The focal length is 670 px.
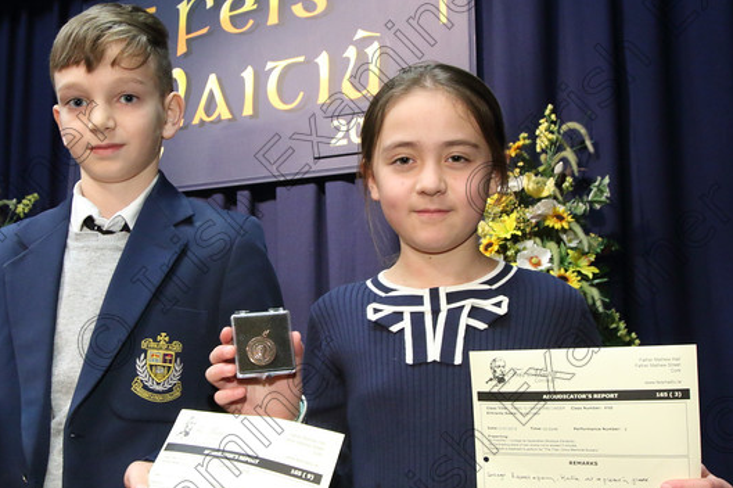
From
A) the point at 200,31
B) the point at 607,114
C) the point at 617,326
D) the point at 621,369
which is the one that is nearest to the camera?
the point at 621,369

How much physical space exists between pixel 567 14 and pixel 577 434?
8.75 ft

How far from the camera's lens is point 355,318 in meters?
1.07

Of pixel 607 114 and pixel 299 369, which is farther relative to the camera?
pixel 607 114

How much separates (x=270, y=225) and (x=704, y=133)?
2.10 metres

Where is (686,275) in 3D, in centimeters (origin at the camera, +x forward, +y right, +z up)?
(279, 128, -13)

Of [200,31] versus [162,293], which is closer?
[162,293]

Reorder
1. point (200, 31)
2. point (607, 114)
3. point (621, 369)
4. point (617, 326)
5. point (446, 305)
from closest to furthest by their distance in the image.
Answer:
point (621, 369) < point (446, 305) < point (617, 326) < point (607, 114) < point (200, 31)

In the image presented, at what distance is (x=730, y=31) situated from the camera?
9.19ft

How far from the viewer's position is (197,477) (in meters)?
0.80

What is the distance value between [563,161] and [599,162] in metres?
0.15

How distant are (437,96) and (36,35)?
4371 millimetres

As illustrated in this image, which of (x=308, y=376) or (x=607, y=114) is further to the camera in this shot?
(x=607, y=114)

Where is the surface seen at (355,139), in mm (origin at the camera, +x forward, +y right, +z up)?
(3372, -61, 524)

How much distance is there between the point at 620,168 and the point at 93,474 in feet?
8.40

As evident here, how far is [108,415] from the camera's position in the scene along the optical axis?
1.02 m

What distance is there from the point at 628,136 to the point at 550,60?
1.67ft

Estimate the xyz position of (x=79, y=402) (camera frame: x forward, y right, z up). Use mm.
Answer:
(993, -445, -246)

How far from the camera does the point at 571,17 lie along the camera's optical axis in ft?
10.2

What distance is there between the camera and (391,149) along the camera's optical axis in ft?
3.41

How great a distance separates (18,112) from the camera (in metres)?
4.45

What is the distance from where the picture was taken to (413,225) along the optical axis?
1014 mm

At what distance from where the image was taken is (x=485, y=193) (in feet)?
3.49
